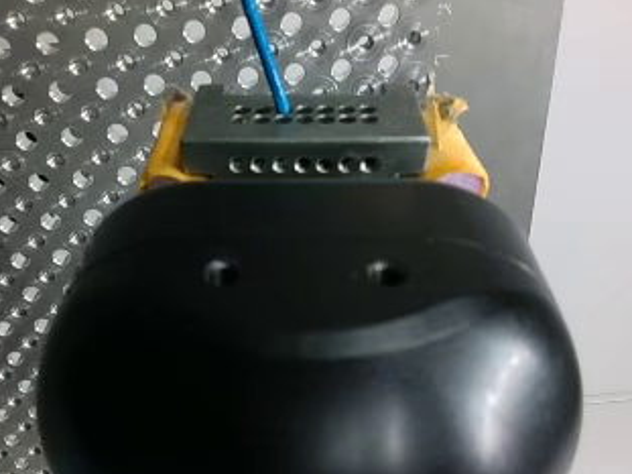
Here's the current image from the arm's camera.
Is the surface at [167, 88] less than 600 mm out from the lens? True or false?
true
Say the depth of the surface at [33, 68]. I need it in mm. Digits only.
245
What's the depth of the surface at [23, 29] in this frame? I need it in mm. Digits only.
239
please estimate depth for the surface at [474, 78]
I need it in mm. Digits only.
266
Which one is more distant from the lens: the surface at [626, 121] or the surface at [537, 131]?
surface at [626, 121]
